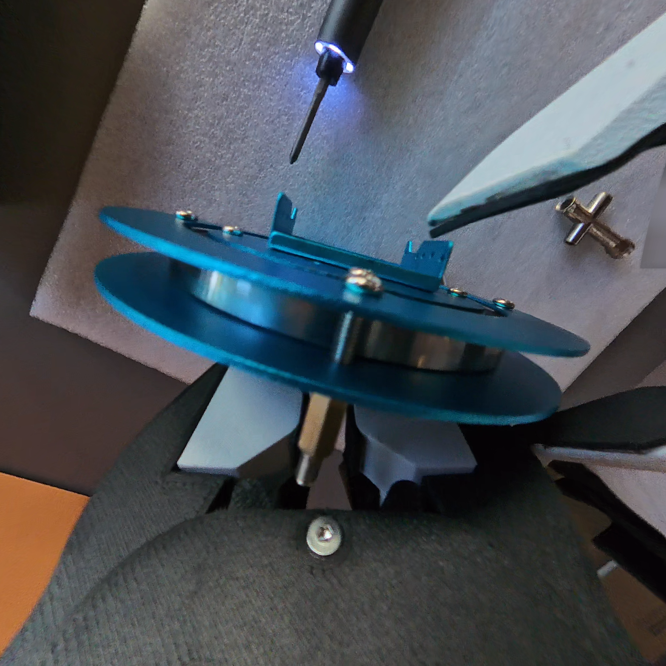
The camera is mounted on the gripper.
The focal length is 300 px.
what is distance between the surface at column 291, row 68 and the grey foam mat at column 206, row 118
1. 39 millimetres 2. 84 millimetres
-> 1. 39 millimetres
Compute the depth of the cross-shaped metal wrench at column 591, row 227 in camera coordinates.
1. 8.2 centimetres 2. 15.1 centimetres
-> 2. 15.1 centimetres
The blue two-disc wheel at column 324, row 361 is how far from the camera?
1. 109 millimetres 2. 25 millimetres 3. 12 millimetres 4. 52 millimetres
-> 4. 52 millimetres
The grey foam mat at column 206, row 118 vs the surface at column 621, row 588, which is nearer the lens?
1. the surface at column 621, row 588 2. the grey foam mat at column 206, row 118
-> 2. the grey foam mat at column 206, row 118
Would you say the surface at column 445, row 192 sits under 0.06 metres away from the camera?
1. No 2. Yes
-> 1. No
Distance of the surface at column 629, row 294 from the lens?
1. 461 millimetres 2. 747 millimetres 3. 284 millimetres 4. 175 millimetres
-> 4. 175 millimetres
